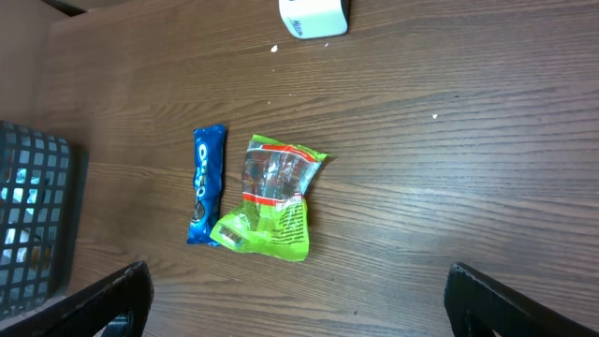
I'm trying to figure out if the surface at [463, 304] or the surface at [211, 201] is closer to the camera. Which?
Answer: the surface at [463, 304]
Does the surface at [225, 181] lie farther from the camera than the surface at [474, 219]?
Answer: yes
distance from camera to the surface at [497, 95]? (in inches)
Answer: 13.5 in
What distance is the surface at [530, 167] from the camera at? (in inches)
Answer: 12.6 in
